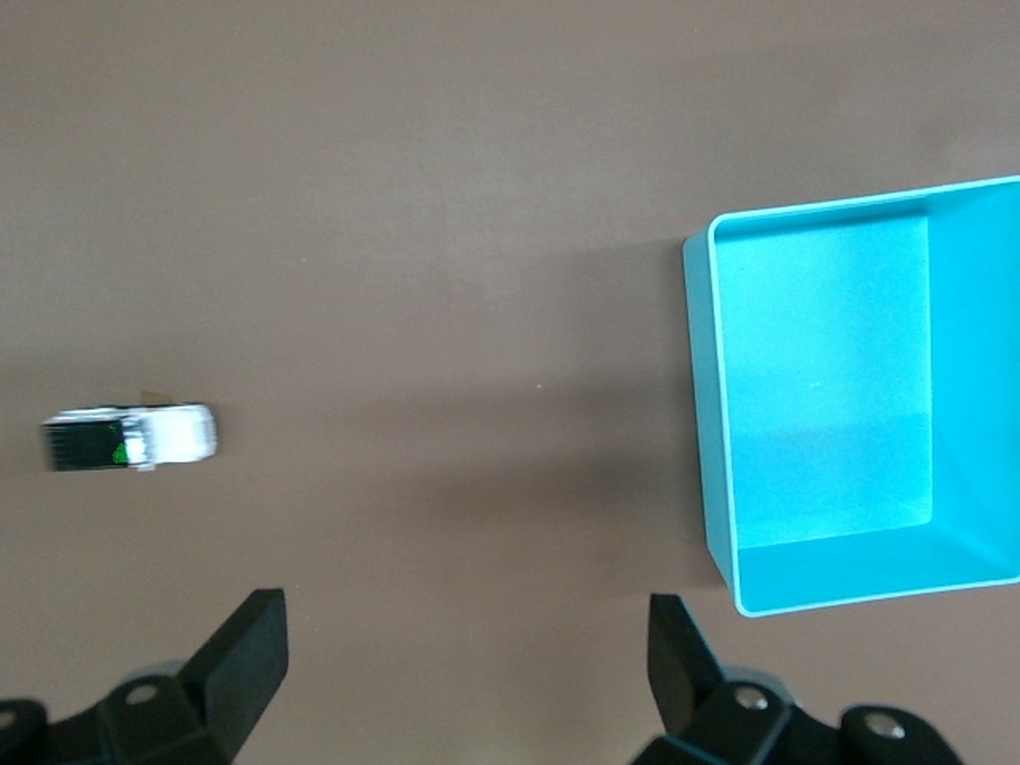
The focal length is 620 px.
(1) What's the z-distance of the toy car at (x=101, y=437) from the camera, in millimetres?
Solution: Estimated at 510 millimetres.
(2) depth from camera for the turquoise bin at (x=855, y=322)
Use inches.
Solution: I'd estimate 22.0 inches.
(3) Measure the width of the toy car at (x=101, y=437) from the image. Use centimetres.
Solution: It's about 5.0 centimetres across.
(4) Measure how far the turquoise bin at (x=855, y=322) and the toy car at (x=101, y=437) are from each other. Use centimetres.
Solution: Straight line: 66.6 centimetres.
